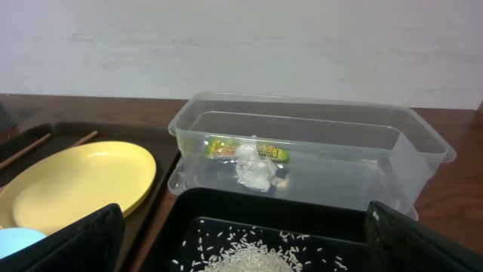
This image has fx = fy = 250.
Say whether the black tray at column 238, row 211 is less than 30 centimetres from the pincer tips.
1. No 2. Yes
2
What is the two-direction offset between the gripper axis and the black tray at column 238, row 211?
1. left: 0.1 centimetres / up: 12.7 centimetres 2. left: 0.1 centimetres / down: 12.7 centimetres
2
